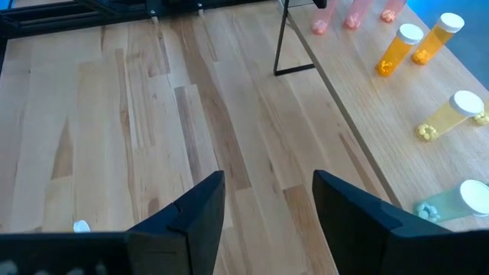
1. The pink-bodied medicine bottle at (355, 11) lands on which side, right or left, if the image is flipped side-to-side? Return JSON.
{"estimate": "left"}
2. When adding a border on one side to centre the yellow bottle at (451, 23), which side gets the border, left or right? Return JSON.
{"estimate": "right"}
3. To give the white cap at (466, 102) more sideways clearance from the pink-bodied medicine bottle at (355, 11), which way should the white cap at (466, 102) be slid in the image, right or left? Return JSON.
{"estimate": "right"}
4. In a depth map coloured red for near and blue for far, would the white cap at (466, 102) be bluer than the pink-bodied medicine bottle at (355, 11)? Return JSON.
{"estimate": "no"}
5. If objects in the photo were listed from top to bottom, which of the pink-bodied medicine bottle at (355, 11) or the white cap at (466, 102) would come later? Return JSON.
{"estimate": "the white cap"}
